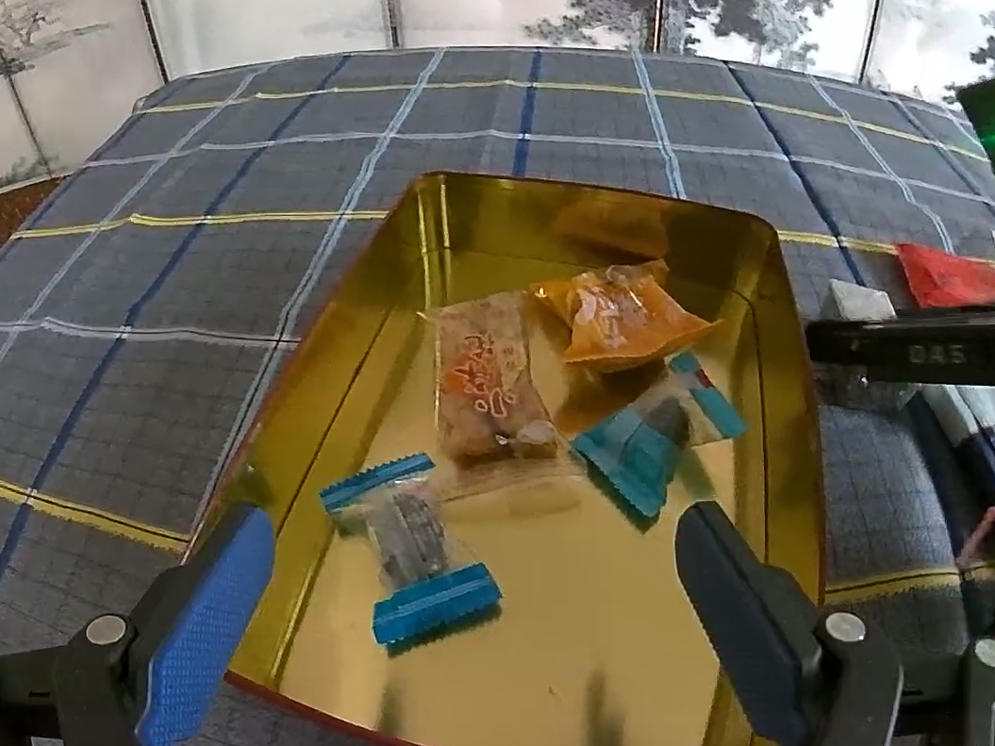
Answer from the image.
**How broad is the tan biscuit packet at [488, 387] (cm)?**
3.7cm

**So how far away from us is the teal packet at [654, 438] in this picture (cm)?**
20.5cm

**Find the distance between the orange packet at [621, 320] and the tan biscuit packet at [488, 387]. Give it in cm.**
6.4cm

